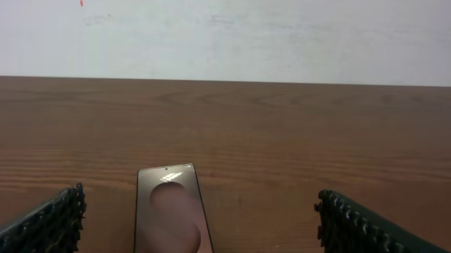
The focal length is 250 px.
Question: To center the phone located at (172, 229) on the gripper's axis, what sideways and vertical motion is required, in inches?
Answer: 1.4 in left; 5.9 in down

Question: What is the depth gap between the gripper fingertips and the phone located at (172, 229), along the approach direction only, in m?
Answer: 0.110 m

